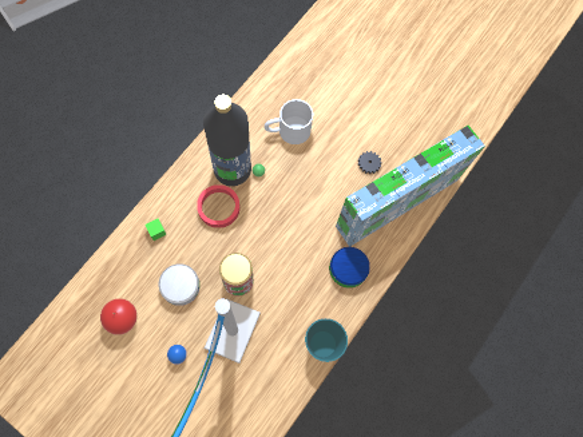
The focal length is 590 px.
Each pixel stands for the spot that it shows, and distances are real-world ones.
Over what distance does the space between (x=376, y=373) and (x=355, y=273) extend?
3.238ft

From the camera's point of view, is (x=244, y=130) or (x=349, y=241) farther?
(x=349, y=241)

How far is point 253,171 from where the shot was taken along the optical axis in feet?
4.42

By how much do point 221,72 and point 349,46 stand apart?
1.12 meters

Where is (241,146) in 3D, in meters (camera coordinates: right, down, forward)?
(-0.100, -0.144, 1.180)

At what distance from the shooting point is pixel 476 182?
2384mm

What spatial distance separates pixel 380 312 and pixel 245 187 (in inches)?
40.96

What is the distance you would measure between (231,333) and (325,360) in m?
0.19

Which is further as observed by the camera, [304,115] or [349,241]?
[304,115]

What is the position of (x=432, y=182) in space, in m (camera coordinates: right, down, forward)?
(0.286, -0.073, 1.216)

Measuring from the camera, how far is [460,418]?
2101 millimetres

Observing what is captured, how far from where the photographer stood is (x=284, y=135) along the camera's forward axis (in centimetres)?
137.5

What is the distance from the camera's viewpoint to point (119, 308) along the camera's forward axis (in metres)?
1.19

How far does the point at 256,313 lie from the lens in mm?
1253

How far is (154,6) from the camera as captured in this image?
2.59m

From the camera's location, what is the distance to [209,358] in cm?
104.3

